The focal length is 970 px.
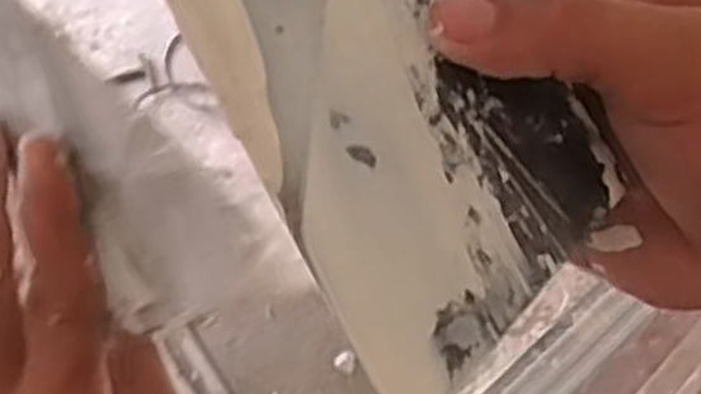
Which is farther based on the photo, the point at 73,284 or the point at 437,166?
the point at 73,284

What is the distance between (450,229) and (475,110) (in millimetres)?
33

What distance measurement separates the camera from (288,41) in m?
0.217

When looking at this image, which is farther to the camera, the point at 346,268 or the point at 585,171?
the point at 585,171

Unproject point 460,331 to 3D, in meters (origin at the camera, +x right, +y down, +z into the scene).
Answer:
(0.024, 0.029, 0.214)

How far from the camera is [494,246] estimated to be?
0.227 m

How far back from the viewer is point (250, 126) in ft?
0.664

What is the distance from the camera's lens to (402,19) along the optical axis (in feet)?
0.774

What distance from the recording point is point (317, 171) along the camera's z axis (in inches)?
8.27

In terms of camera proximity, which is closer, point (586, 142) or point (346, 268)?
point (346, 268)

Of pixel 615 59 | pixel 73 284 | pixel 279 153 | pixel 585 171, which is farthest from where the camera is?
pixel 73 284

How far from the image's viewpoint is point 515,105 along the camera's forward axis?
244 mm

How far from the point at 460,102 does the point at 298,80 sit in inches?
1.74

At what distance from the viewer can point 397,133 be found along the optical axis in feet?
0.735

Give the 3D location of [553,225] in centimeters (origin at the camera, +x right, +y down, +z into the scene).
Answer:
(5.0, 0.7, 23.8)

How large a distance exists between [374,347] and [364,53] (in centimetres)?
6.9

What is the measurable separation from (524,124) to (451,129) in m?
0.023

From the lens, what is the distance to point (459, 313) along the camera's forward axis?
0.215 meters

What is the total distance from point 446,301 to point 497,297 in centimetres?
1.4

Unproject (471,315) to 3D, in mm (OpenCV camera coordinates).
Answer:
(27, 26, 217)

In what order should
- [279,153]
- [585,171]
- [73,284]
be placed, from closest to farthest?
1. [279,153]
2. [585,171]
3. [73,284]

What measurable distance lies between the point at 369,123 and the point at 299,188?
0.026 metres

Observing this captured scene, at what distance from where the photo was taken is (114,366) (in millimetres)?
311
